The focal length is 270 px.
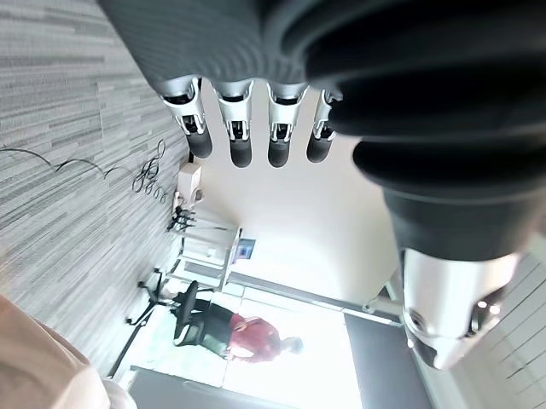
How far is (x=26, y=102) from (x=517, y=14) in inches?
37.61

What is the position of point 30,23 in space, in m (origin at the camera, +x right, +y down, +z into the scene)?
(-0.582, -0.461, 0.604)

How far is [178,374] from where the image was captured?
1.98m

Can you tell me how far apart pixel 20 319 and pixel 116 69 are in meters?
0.93

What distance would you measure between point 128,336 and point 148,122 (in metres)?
1.36

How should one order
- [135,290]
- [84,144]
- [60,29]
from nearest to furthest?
[60,29] → [84,144] → [135,290]

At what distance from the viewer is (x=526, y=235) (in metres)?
0.06

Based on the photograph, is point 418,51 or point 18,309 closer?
point 418,51

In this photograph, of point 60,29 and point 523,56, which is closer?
point 523,56

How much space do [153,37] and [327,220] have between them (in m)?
2.19

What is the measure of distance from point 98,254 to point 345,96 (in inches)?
54.07

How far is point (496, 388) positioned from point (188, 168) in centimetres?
283.0

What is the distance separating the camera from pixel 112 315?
4.684 ft

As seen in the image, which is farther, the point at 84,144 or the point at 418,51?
the point at 84,144

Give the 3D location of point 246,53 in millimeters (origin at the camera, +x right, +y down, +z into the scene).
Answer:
(-8, -44, 70)

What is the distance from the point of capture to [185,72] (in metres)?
0.08

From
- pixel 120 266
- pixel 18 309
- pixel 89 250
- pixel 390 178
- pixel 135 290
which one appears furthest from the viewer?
pixel 135 290

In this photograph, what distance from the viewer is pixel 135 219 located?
1.41 meters

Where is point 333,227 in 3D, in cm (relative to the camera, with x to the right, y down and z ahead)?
(45.9, 6.2, 224.9)

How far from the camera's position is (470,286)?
0.245 ft

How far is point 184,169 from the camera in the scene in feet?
6.25

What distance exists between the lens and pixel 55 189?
2.768 feet

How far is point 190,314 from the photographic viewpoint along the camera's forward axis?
195.1 cm
